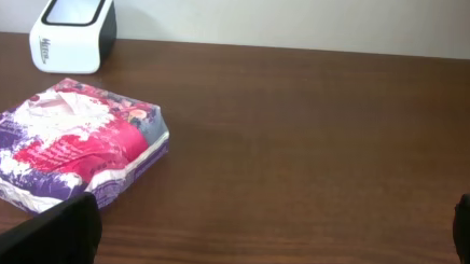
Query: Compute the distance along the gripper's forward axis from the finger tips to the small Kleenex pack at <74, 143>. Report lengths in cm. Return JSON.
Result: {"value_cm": 15.7}
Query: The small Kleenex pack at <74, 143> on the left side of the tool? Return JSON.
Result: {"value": true}
